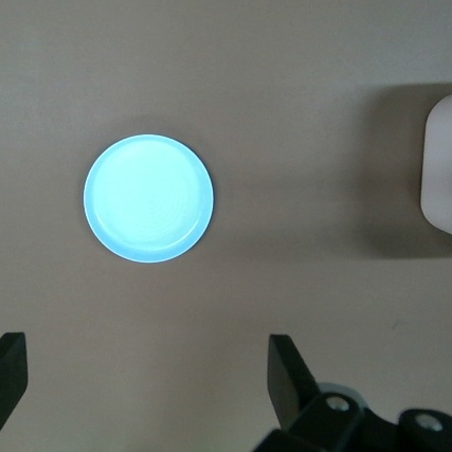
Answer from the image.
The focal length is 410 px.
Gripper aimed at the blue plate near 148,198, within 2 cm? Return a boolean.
False

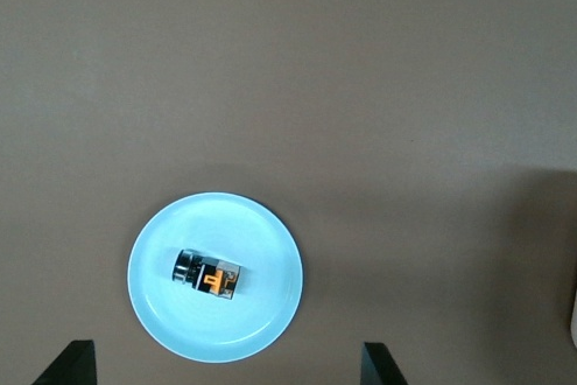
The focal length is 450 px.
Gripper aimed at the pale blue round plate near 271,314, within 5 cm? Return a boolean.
False

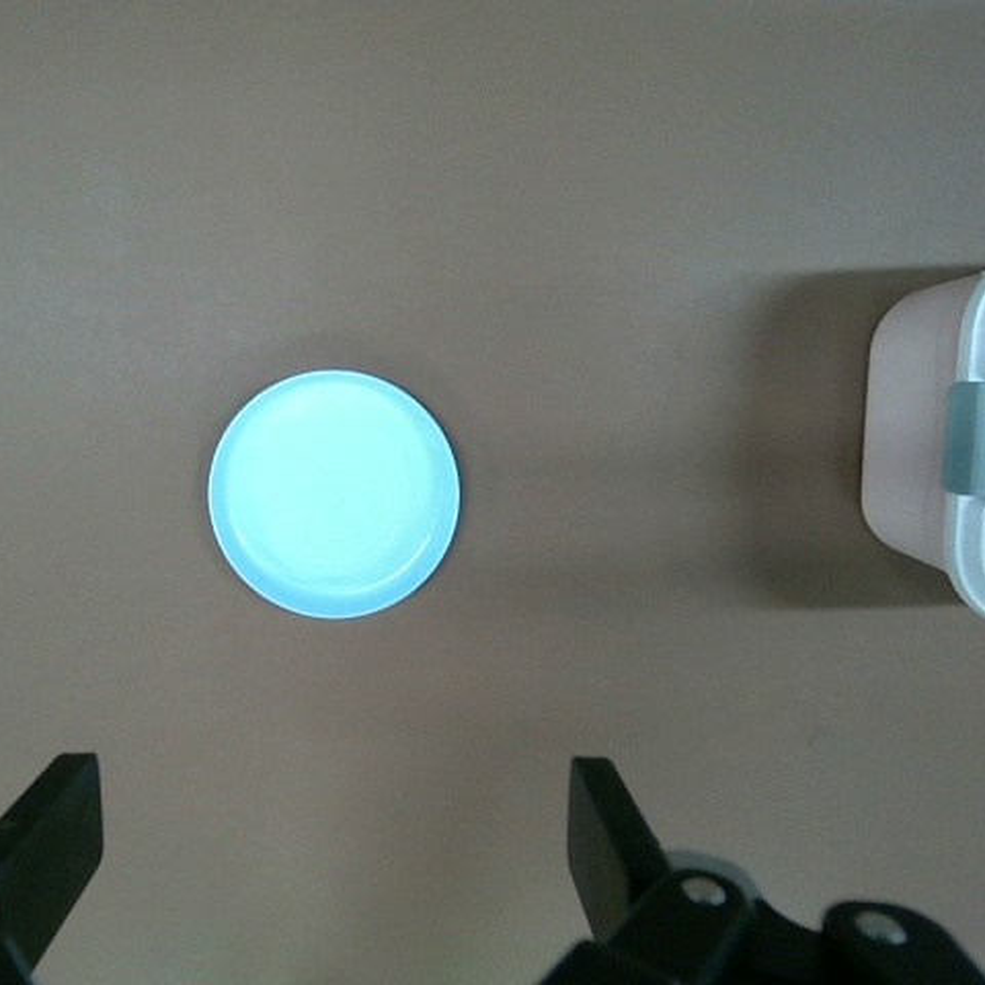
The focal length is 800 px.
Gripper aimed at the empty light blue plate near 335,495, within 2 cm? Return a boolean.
False

